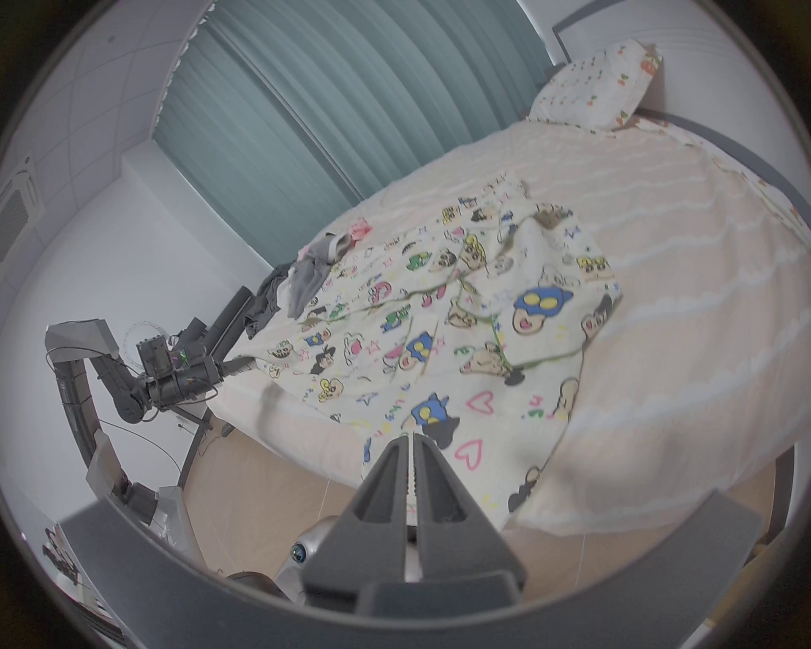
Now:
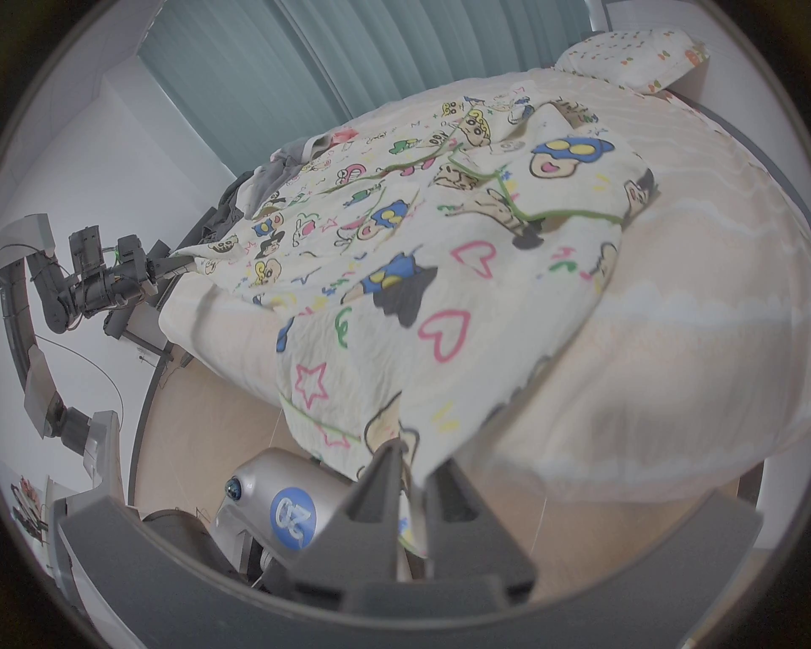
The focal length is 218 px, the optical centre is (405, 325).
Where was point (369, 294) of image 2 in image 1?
[419, 425]
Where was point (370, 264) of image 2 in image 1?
[414, 396]
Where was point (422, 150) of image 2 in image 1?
[434, 277]
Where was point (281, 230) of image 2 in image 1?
[332, 345]
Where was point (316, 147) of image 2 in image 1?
[339, 246]
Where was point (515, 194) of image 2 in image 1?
[503, 345]
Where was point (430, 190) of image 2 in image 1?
[447, 329]
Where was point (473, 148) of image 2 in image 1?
[474, 272]
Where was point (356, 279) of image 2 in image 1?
[407, 409]
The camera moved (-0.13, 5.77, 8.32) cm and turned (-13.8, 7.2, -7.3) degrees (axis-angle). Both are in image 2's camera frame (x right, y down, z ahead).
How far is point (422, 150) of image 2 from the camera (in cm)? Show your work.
Match in image 1: (434, 277)
Lens distortion: too large to triangulate
Depth ≈ 21.1 cm
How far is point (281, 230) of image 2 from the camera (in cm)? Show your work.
Match in image 1: (332, 345)
Lens distortion: too large to triangulate
Depth ≈ 26.3 cm
